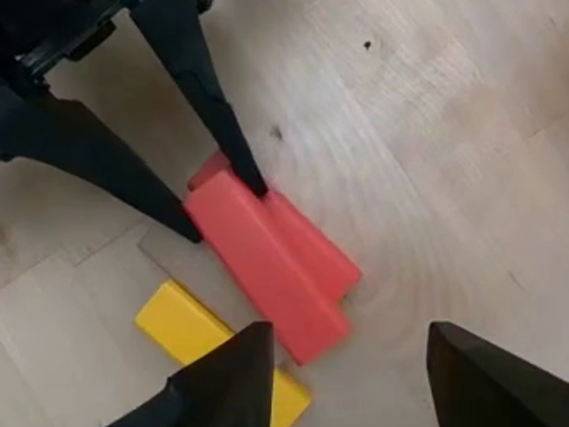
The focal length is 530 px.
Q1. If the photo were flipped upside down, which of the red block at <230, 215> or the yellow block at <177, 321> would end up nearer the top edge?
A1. the yellow block

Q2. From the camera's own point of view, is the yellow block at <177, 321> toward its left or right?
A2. left

